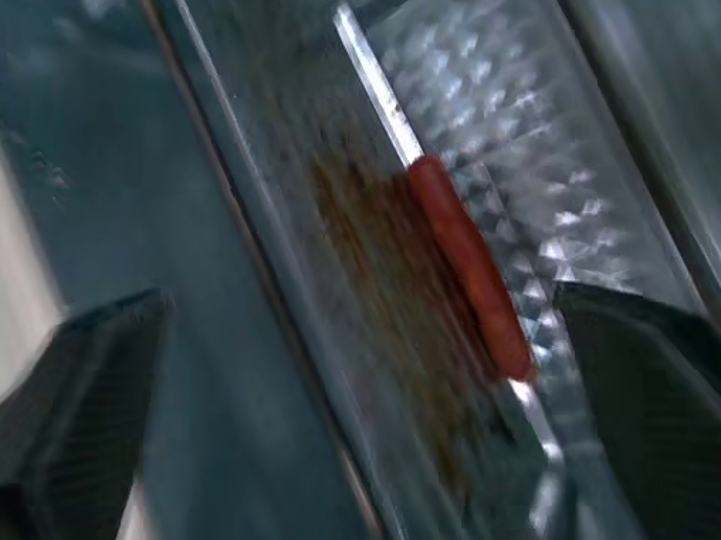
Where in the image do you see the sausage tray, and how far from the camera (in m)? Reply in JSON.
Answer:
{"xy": [537, 199], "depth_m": 0.335}

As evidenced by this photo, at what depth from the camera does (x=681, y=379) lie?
7.2cm

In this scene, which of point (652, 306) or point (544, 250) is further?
point (544, 250)

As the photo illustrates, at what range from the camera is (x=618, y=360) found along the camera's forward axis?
0.283 ft

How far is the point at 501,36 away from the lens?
13.15 inches

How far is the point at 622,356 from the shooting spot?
85mm

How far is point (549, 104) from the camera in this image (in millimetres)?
328

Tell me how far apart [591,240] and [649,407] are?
264 mm

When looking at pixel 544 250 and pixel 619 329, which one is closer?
pixel 619 329

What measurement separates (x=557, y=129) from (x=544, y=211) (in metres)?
0.047

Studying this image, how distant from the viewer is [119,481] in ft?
0.244

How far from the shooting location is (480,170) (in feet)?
1.132

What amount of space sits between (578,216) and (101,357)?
305mm

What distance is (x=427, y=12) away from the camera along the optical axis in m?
0.347

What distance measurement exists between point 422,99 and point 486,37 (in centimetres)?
5.1

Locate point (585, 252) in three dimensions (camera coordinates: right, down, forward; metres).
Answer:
(0.127, -0.010, 0.326)

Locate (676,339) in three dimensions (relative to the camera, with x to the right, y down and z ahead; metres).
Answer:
(0.040, 0.009, 0.075)
